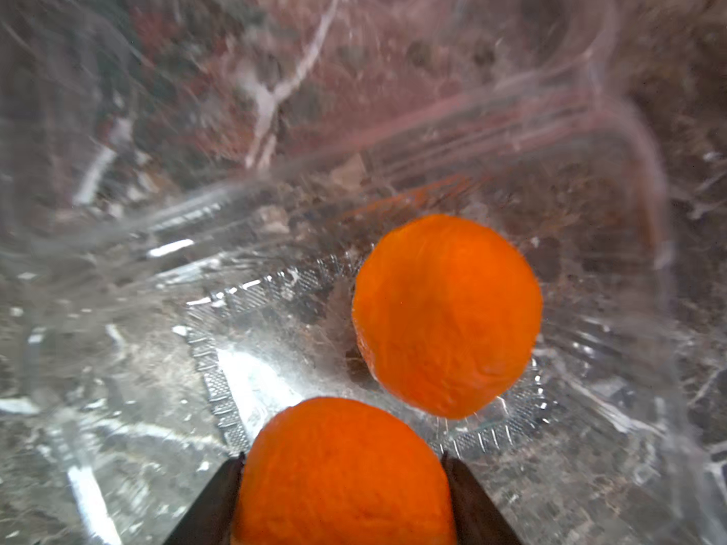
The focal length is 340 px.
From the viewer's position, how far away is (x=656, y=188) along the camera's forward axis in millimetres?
145

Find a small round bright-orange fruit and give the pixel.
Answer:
[343, 500]

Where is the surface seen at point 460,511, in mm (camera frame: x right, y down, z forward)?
(21, 50, 77)

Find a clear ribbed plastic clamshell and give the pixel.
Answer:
[217, 384]

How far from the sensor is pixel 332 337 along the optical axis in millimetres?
146

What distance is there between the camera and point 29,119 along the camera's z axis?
0.127 metres

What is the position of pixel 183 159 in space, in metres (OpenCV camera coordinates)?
(-0.072, -0.042, 0.133)

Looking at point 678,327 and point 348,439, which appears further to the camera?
point 678,327

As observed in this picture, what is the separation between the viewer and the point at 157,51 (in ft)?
0.419

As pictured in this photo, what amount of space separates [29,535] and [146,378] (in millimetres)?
97

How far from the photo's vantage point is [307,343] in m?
0.145

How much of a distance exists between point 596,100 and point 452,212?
66 millimetres

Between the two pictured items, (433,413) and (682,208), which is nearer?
(433,413)

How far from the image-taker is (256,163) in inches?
5.31

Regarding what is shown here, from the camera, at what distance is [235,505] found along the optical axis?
0.258 ft

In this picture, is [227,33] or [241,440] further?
[241,440]

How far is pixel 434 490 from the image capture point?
0.075 metres

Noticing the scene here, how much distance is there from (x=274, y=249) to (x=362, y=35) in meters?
0.083

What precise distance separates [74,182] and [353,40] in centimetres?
12.3
